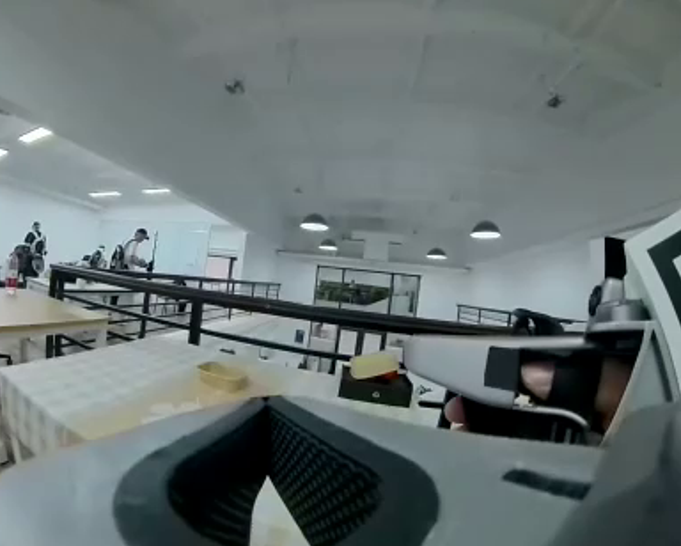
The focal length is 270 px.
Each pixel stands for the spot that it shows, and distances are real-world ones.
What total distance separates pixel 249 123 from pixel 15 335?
3957mm

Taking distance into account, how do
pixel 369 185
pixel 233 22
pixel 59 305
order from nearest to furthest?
pixel 59 305 → pixel 233 22 → pixel 369 185

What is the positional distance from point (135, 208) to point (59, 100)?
15.456 feet

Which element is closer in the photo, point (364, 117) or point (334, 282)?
point (364, 117)

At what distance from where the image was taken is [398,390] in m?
0.896

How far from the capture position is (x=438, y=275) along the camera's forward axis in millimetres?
7695

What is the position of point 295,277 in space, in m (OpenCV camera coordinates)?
(-1.214, 0.124, 7.256)

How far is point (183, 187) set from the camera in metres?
3.042

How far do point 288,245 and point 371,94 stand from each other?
15.454 ft

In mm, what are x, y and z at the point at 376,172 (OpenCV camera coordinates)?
(767, -1952, 5230)

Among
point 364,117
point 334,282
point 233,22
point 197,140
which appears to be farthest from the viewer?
point 334,282

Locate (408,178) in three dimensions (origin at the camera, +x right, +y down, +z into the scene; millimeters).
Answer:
(1416, -1869, 5356)

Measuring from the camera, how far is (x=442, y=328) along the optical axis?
1.200 m

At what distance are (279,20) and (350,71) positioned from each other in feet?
3.511

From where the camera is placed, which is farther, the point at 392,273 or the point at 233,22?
the point at 392,273

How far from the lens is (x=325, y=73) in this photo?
9.281 feet

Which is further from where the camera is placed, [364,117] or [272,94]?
[364,117]

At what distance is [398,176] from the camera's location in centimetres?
533.6

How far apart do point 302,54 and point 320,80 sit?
0.468 meters

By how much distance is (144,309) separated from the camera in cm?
261.8

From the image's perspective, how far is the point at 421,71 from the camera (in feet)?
9.302

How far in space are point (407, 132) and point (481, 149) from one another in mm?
1407

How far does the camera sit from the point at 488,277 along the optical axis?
7603 mm
